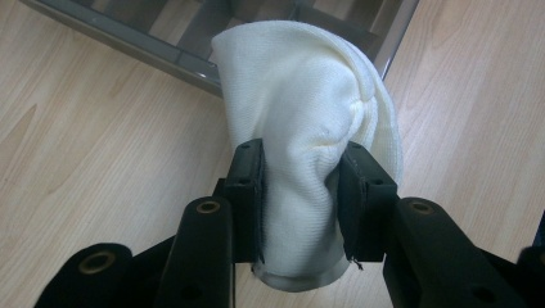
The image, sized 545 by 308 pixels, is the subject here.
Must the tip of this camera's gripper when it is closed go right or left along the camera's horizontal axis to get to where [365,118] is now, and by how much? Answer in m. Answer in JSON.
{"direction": "right", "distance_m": 0.025}

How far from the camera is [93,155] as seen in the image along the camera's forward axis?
0.225 meters

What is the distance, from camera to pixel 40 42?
9.47 inches

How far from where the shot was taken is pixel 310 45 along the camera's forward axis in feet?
0.321

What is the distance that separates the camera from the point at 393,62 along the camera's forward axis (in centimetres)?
23.4

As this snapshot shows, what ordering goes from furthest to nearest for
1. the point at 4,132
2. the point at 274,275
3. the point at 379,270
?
the point at 4,132, the point at 379,270, the point at 274,275

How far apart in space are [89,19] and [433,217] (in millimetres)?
190

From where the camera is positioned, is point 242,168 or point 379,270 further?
point 379,270

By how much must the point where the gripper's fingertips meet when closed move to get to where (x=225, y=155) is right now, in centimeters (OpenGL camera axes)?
(-4.7, 0.6, -11.0)

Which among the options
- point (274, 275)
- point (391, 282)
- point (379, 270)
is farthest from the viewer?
point (379, 270)

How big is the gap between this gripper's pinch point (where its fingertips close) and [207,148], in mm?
128

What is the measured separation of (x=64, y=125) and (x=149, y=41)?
0.445 ft

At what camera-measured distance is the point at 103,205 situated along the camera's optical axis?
0.719 feet

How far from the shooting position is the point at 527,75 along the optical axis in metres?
0.230

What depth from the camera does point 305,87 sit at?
0.094 metres

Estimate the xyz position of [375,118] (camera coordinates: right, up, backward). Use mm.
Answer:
(38, 13, -102)

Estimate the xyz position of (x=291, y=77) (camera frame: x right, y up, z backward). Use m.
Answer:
(0.007, 0.027, -0.098)

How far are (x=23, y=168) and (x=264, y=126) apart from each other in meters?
0.233

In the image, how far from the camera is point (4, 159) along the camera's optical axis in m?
0.226

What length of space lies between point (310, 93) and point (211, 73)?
76 mm

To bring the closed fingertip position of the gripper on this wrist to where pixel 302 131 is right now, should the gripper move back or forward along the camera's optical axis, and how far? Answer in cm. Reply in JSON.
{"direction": "back", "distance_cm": 2.5}

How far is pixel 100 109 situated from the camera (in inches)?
9.08

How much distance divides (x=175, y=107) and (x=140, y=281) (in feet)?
0.618

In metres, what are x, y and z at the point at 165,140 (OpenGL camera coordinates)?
(-0.087, 0.011, -0.226)

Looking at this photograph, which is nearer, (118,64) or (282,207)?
(282,207)

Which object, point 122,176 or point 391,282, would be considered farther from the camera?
point 122,176
